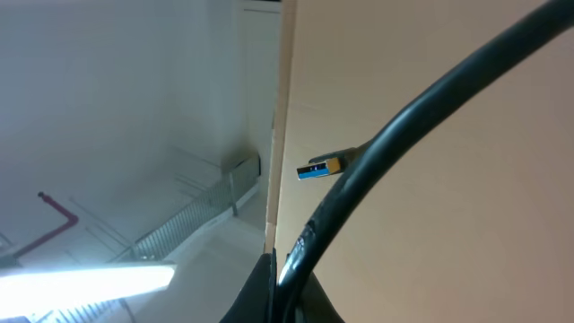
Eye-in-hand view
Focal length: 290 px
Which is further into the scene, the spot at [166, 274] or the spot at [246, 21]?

The spot at [246, 21]

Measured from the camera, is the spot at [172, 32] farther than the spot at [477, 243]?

Yes

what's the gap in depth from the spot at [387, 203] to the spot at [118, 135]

1.54 meters

